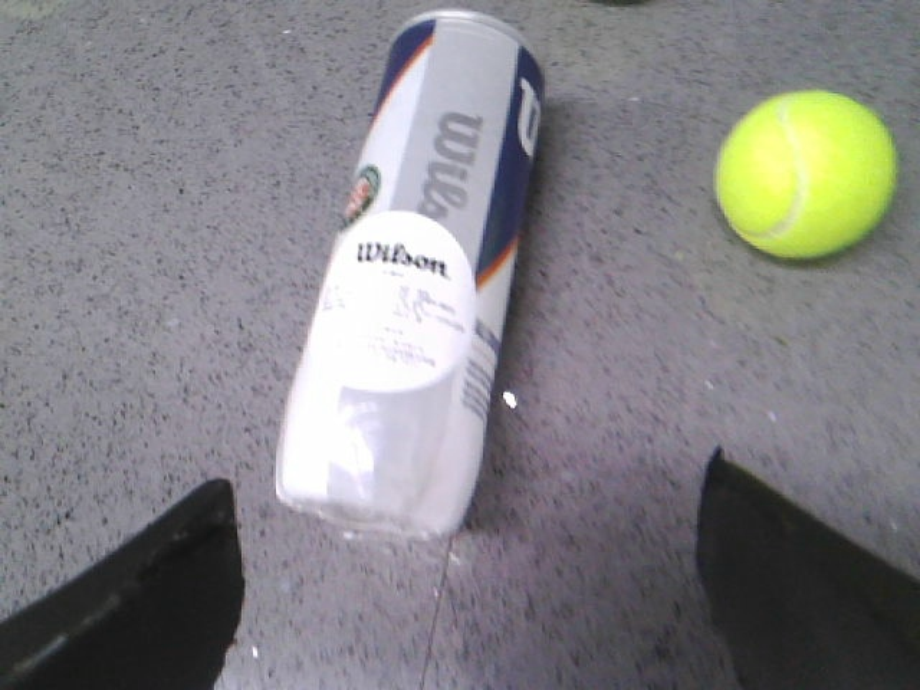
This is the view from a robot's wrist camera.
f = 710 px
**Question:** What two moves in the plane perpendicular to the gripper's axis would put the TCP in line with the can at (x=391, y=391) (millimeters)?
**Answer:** 25 millimeters left, 33 millimeters down

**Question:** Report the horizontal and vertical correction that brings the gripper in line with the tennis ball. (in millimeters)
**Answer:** 131 millimeters right, 32 millimeters up

